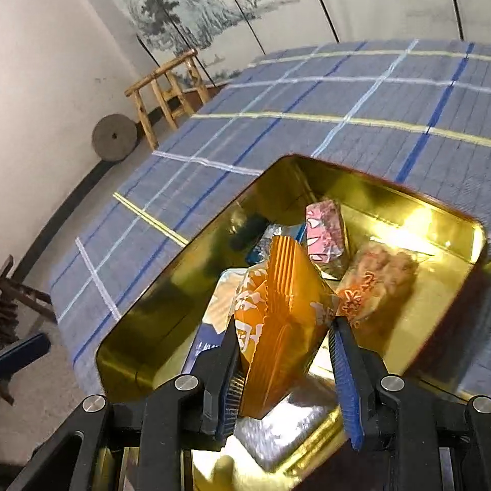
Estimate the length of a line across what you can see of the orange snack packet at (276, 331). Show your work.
Physical span ~ 3.1 cm
Edge pixels: (234, 310), (316, 352)
Apparent span = sqrt((316 - 234)**2 + (352 - 310)**2) = 92 px
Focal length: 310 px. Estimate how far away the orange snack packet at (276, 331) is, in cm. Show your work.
Distance = focal length * physical span / apparent span = 310 * 3.1 / 92 = 10.4 cm
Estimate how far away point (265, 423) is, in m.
0.149
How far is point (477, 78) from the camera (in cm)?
30.1
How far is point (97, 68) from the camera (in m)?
2.234
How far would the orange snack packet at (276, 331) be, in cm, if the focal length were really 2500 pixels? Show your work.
Distance = focal length * physical span / apparent span = 2500 * 3.1 / 92 = 84.2 cm
